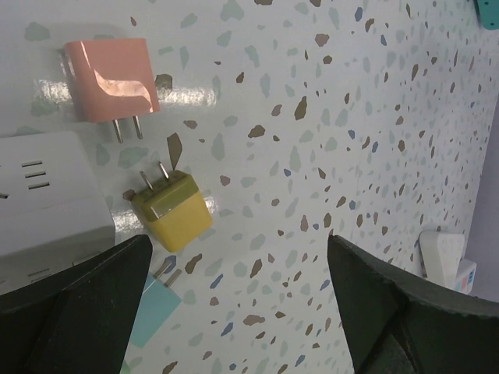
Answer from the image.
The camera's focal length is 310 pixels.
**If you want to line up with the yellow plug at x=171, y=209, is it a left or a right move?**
left

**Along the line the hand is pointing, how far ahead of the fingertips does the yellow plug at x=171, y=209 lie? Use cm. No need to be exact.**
5 centimetres

